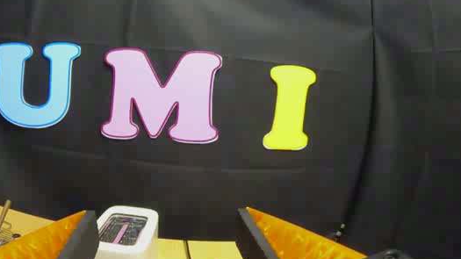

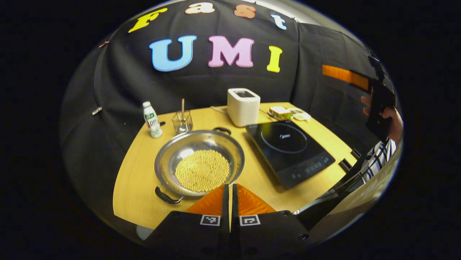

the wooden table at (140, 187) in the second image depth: 26 cm.
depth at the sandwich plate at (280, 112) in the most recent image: 61 cm.
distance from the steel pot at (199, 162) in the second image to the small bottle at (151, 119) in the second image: 33 cm.
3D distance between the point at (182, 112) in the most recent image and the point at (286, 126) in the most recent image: 50 cm.
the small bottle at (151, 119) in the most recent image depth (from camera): 44 cm.
